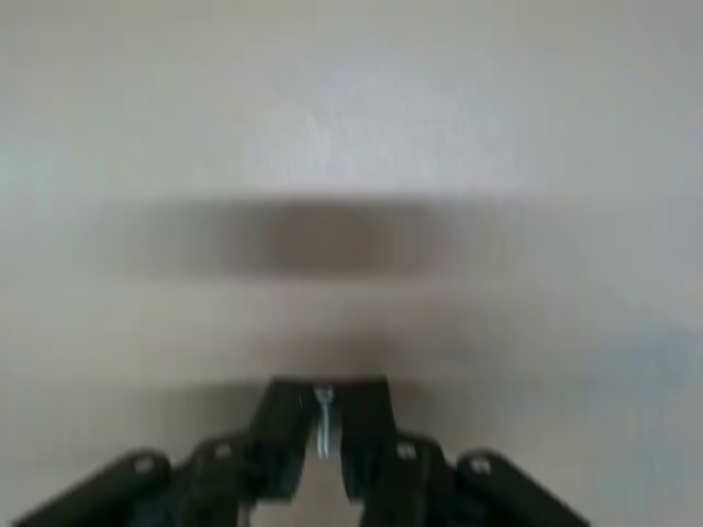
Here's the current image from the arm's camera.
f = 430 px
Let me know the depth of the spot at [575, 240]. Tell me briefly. The spot at [575, 240] sits 157 mm from the camera.
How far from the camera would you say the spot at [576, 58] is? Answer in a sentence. The image puts the spot at [576, 58] at a depth of 146 mm.
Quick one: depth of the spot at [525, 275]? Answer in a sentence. From the viewpoint of this photo, the spot at [525, 275] is 158 mm away.
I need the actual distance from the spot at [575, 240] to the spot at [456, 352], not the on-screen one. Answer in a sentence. A straight line from the spot at [575, 240] to the spot at [456, 352] would be 61 mm long.
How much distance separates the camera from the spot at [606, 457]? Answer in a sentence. The image puts the spot at [606, 457] at a depth of 169 mm.
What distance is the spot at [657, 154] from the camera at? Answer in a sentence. The range from the camera to the spot at [657, 154] is 152 mm.
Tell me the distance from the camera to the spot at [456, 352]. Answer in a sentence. Along the camera's viewing axis, the spot at [456, 352] is 162 mm out.
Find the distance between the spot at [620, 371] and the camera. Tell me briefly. The spot at [620, 371] is at a depth of 164 mm.
